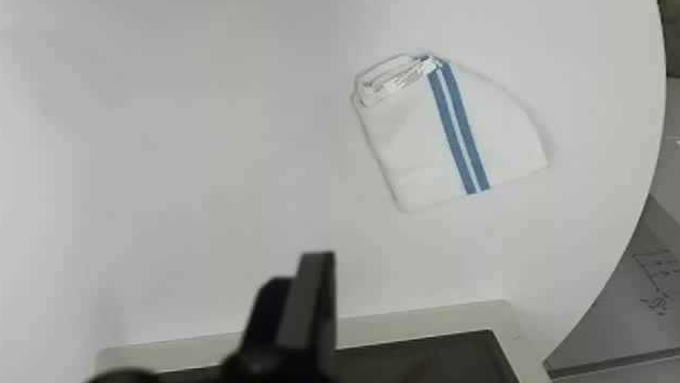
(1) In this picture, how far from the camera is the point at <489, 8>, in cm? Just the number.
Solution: 72.2
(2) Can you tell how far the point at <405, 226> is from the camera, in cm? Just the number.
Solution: 84.4
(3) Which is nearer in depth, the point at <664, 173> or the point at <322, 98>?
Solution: point at <322, 98>
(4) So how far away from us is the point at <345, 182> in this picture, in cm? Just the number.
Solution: 80.2
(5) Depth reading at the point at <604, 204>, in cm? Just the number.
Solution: 86.6
